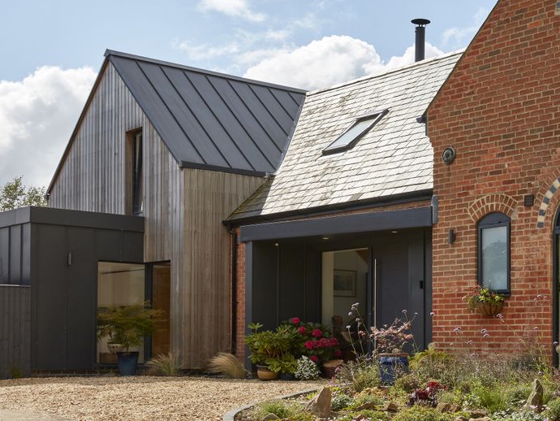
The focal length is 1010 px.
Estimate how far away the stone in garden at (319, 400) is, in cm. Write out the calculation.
Opposite edges: (323, 386), (323, 418)
Real size ≈ 31.7 cm
Size in pixels = 418 − 386 = 32 px
Depth = focal length × real size ÷ size in pixels = 1010 × 31.7 ÷ 32 = 1000.5 cm
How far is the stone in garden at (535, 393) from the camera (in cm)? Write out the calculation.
Opposite edges: (539, 379), (527, 408)
Real size ≈ 28.9 cm
Size in pixels = √((539 − 527)² + (408 − 379)²) = 31 px
Depth = focal length × real size ÷ size in pixels = 1010 × 28.9 ÷ 31 = 941.6 cm
